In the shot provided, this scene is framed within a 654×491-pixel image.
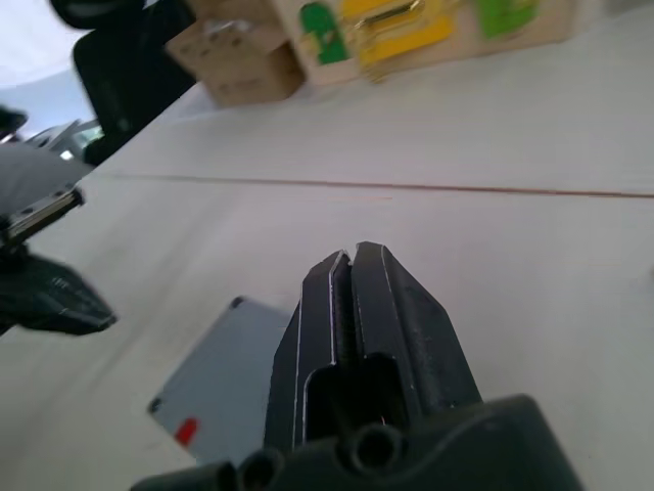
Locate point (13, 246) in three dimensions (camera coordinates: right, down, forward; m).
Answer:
(-0.164, 0.002, 0.206)

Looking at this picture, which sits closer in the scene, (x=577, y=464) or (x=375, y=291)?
(x=375, y=291)

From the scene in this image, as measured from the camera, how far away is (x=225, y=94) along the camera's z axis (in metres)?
0.555

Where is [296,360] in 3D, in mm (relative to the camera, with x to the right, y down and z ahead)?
(-6, 20, 67)

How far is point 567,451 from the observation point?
162 millimetres

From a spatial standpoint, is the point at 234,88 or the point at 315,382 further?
the point at 234,88

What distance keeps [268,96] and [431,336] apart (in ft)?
1.640

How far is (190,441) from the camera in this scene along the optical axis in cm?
17.6

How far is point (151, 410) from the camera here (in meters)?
0.203

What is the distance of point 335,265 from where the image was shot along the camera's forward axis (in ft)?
0.281

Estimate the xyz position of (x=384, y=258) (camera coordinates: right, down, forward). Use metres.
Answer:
(0.011, 0.003, 0.082)

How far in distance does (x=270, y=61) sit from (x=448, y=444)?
51.7cm

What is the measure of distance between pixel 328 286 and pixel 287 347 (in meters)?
0.015

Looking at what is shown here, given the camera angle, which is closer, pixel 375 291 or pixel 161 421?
pixel 375 291

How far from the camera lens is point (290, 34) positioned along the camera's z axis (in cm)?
46.4

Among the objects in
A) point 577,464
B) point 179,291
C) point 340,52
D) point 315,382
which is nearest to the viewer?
point 315,382

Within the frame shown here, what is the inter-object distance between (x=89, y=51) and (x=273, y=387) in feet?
3.770

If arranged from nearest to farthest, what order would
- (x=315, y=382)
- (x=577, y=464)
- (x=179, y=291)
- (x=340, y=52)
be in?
(x=315, y=382), (x=577, y=464), (x=179, y=291), (x=340, y=52)

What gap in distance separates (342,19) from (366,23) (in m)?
0.025

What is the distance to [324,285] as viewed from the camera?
7.9cm

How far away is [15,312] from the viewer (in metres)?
0.191

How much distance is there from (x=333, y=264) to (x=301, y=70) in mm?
500

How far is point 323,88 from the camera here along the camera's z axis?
477 millimetres
